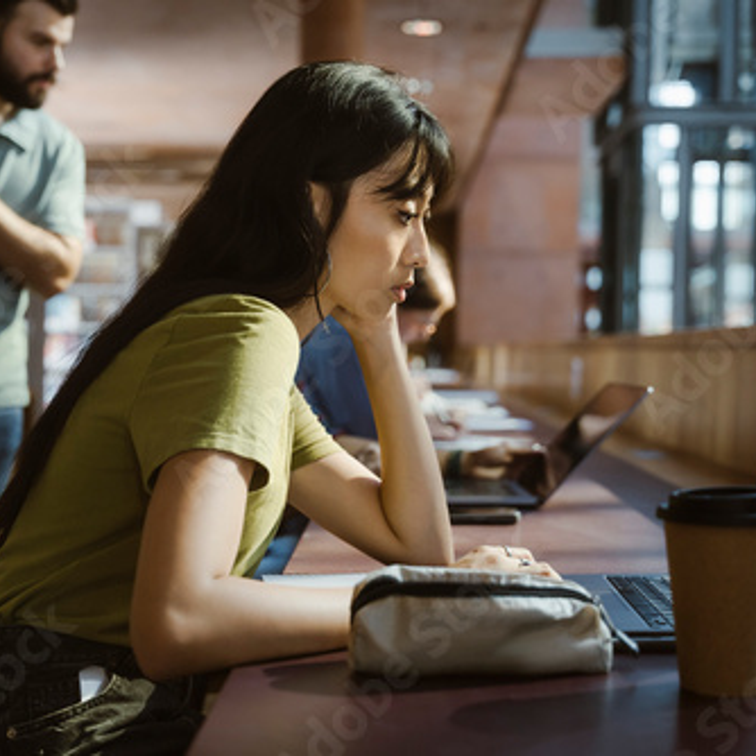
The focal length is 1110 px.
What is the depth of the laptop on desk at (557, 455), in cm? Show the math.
Opposite edges: (449, 506), (650, 390)
True size ≈ 39.7 cm
Size in pixels = √((650 - 449)² + (506 - 390)²) = 232 px
Depth = focal length × true size / size in pixels = 1110 × 39.7 / 232 = 189.9 cm
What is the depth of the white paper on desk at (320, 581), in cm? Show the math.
Opposite edges: (261, 580), (366, 577)
True size ≈ 10.5 cm
Size in pixels = √((366 - 261)² + (580 - 577)²) = 105 px
Depth = focal length × true size / size in pixels = 1110 × 10.5 / 105 = 111.0 cm
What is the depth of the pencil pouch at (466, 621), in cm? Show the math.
Opposite edges: (348, 639), (617, 639)
True size ≈ 19.4 cm
Size in pixels = 617 - 348 = 269 px
Depth = focal length × true size / size in pixels = 1110 × 19.4 / 269 = 80.1 cm
